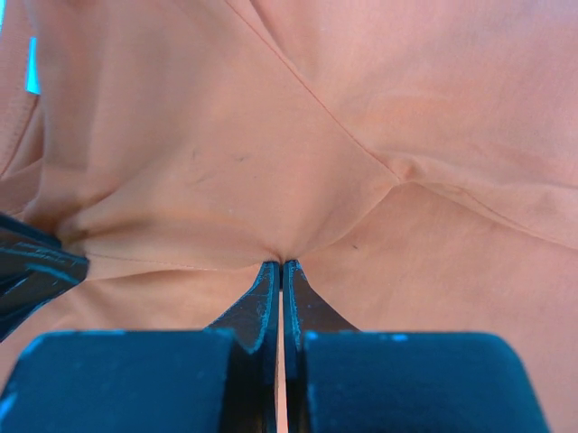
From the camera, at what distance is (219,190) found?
0.551 ft

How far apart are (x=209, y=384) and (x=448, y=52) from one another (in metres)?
0.18

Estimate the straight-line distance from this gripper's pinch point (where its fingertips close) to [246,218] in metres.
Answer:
0.03

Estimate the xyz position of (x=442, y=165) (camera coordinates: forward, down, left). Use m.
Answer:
(0.155, -0.023, -0.069)

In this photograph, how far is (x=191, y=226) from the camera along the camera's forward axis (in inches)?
6.71

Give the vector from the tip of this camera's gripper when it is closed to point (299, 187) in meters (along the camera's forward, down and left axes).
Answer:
(0.017, -0.035, -0.008)

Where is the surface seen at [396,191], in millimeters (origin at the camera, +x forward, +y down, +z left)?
(167, -12, -52)

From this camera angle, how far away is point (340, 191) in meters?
0.17

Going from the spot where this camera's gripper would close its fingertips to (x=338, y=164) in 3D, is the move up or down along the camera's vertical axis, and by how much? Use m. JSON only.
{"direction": "up", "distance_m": 0.045}

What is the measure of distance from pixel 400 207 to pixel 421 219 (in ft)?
0.04

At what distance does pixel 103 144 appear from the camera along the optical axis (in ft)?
0.57

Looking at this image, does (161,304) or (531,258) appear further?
(161,304)

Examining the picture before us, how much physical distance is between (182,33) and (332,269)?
13.3 centimetres

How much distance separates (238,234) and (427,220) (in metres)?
0.09

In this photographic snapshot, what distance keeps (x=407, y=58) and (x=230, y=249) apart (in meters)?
0.12

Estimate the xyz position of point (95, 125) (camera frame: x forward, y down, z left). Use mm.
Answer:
(173, -45, 95)

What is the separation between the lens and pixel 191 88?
16.6cm

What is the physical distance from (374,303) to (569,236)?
92 mm

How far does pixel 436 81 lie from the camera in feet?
0.53

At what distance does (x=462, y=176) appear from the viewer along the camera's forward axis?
0.506 ft

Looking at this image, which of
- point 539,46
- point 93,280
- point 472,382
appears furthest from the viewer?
point 93,280

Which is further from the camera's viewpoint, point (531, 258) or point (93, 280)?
point (93, 280)

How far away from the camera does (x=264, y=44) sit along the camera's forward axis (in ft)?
0.52

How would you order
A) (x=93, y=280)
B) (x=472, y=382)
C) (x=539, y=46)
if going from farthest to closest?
(x=93, y=280) > (x=539, y=46) > (x=472, y=382)

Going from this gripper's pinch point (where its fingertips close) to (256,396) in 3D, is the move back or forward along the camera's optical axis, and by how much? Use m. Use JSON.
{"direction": "back", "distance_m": 0.097}

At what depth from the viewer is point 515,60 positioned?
6.15 inches
